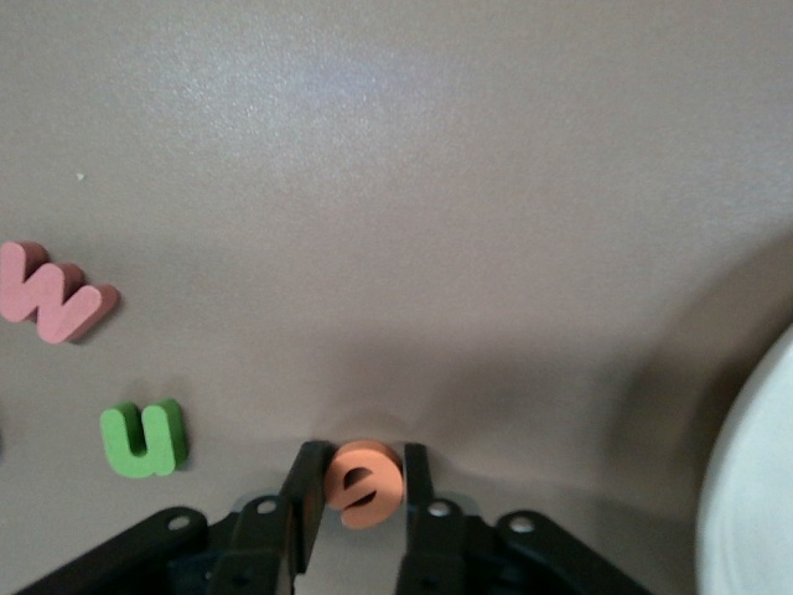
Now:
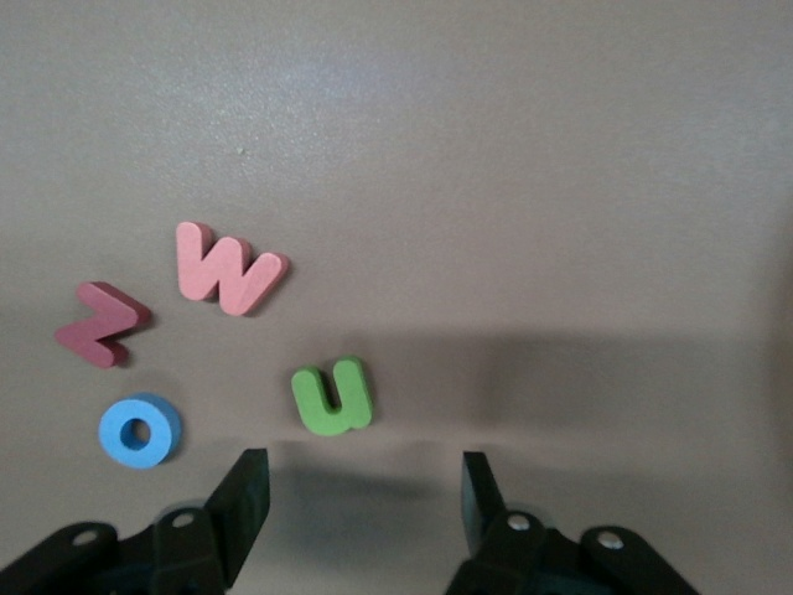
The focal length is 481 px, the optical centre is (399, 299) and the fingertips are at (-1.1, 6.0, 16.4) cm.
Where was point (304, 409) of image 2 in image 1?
[110, 448]
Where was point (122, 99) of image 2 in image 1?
out of view
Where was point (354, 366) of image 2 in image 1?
[163, 412]
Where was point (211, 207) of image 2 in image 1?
[46, 229]
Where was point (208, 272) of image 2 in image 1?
[28, 296]
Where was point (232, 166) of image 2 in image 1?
[71, 190]
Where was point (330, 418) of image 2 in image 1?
[134, 461]
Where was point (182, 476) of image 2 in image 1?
out of view
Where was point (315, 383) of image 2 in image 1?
[123, 424]
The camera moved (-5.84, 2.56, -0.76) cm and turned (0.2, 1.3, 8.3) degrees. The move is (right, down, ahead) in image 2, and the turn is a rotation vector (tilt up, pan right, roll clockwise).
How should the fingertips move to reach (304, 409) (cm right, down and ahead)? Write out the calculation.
In image 1: (110, 448)
Lens distortion: small
Corrected for the turn = (110, 448) rotated by (-0.2, -1.3, -8.3) degrees = (120, 493)
Disparity in x = 120 - 304 = -184 px
Pixels from centre = 120 - 399 = -279 px
Depth = (focal length * move right - pixels from centre * move ahead) / disparity = (481 * (-5.84) - (-279) * (-0.76)) / (-184) = (-2809.04 - 212.04) / (-184) = -3021.08 / (-184) = 16.4 cm
Right of the camera = (x - centre x) * depth / focal length = (304 - 399) * 16.4 / 481 = -3.2 cm
Down from the camera = (y - centre y) * depth / focal length = (409 - 299) * 16.4 / 481 = 3.8 cm
From the fingertips = (right, down, depth) - fingertips = (-3.2, 3.8, 16.4) - (-1.1, 6.0, 16.4) = (-2.1, -2.2, 0.0) cm
Between the fingers? no
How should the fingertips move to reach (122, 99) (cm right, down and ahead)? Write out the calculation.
In image 1: out of view, so can't triangulate
Estimated depth ~ 15.8 cm
Right of the camera = (x - centre x) * depth / focal length = (122 - 399) * 15.8 / 481 = -9.1 cm
Down from the camera = (y - centre y) * depth / focal length = (99 - 299) * 15.8 / 481 = -6.6 cm
From the fingertips = (right, down, depth) - fingertips = (-9.1, -6.6, 15.8) - (-1.1, 6.0, 16.4) = (-8.0, -12.6, -0.6) cm
Between the fingers? no
